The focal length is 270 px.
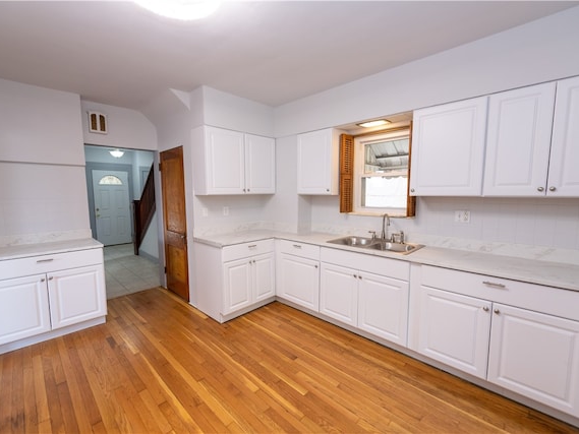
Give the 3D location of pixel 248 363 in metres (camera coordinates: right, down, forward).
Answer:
(-0.34, 1.20, 2.17)

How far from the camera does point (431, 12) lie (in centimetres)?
169

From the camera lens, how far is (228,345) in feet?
7.93

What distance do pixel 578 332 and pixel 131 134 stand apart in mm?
4447

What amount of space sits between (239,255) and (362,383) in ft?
5.30

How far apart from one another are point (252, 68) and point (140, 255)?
480cm

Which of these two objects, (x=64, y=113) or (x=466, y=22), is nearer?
(x=466, y=22)

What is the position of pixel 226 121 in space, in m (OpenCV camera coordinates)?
(-0.71, -1.07, 2.94)

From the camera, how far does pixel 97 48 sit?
77.3 inches

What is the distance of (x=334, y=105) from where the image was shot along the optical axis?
2874 millimetres

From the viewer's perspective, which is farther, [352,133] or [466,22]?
[352,133]

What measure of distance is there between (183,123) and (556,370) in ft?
12.3

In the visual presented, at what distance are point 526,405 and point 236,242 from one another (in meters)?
2.54

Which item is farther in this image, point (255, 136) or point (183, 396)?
point (255, 136)

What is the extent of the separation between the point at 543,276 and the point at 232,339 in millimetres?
2385

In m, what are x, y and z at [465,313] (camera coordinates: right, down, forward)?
(1.24, 0.68, 1.91)

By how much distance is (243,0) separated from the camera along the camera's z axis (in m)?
1.52

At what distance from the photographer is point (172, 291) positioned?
3632 millimetres

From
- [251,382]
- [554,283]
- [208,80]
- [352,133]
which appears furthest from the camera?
[352,133]

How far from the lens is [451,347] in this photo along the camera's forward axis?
199cm

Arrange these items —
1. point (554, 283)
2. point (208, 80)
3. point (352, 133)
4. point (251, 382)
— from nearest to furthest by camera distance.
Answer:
point (554, 283) → point (251, 382) → point (208, 80) → point (352, 133)

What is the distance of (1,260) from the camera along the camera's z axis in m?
2.12

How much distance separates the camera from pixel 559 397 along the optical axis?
1630mm
